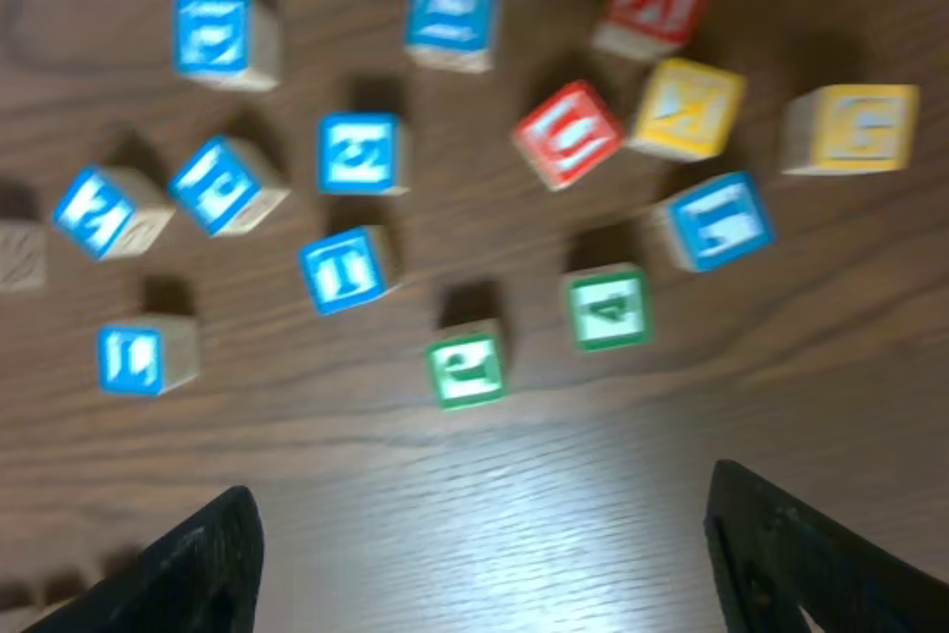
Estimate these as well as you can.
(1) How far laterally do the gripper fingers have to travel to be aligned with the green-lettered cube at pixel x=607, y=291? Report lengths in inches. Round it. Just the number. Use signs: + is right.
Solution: 2
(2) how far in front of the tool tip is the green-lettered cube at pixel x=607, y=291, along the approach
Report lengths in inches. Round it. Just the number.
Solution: 6
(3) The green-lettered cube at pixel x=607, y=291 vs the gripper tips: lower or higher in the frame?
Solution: higher
